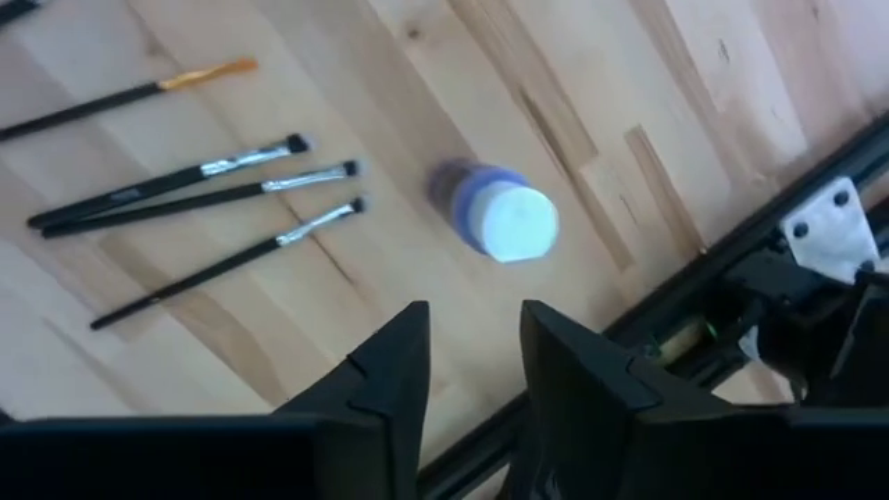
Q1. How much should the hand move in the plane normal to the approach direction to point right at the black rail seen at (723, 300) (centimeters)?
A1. right by 15.3cm; down by 6.6cm

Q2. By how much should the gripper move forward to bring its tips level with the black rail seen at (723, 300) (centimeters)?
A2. about 13.7cm

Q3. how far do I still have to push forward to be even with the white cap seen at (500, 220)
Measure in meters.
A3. about 0.047m

